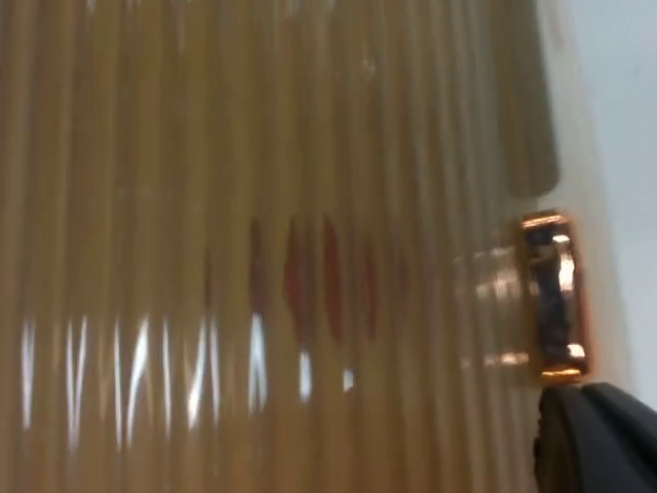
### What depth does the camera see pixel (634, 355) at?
0.279 m

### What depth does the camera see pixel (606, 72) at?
0.307 m

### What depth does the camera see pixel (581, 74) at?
0.313 m

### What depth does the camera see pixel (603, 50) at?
0.309 m

